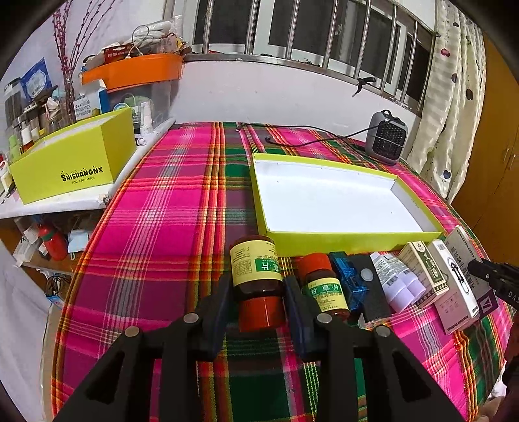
The yellow-green box near <301, 195> stays put while the brown medicine bottle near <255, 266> is moved to it. Is that move closer to the camera or farther from the camera?
farther
Is the width of the brown medicine bottle shorter than 0.5in?
no
With respect to the picture, does the yellow-green box near <301, 195> head down or up to reach the brown medicine bottle?
down
